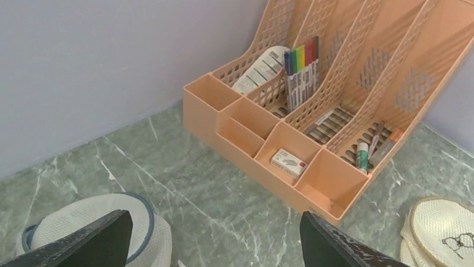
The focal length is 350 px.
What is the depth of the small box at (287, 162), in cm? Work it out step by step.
True size ≈ 5.2 cm
Edge pixels: (275, 154), (302, 172)
Size in pixels = sqrt((302 - 275)^2 + (172 - 154)^2) = 32 px
Distance = focal length * true size / size in pixels = 350 * 5.2 / 32 = 56.9 cm
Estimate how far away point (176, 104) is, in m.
0.690
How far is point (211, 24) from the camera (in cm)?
62.7
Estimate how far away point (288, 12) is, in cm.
69.4
